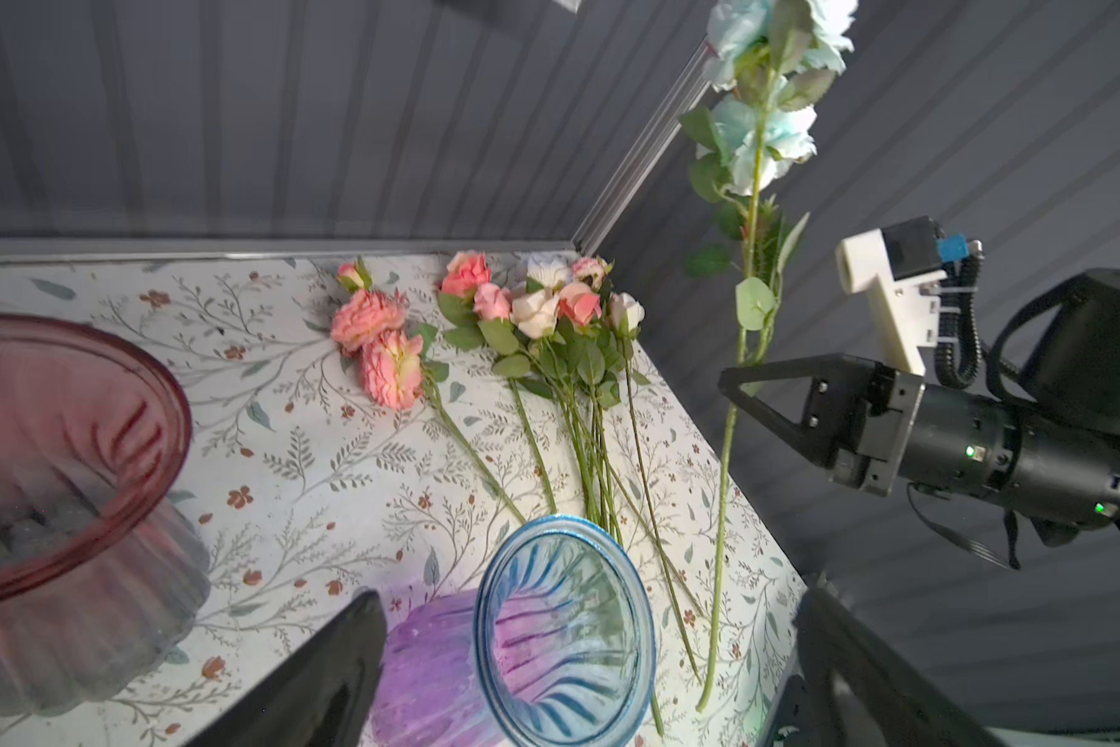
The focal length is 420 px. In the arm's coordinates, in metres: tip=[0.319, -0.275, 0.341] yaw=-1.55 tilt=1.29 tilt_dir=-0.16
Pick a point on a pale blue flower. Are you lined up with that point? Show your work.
Pale blue flower: at (761, 136)
Going straight down, the gripper lands: below the picture
Error right in the picture ~ 0.077 m
Error up in the picture ~ 0.231 m
Picture right, in the arm's axes = (cos(yaw), sin(yaw)) = (cos(-1.55), sin(-1.55)) = (0.021, -1.000)
Picture up, in the arm's axes = (-sin(yaw), cos(yaw)) = (1.000, 0.021)
Move = error right * picture right + error up * picture up = 0.077 * (0.021, -1.000) + 0.231 * (1.000, 0.021) = (0.233, -0.072) m
Target = tip + move = (0.319, -0.275) + (0.233, -0.072) = (0.552, -0.347) m
Distance to move = sqrt(0.233**2 + (-0.072)**2) = 0.244 m
Lined up (within 0.02 m)? 0.244 >= 0.02, so no
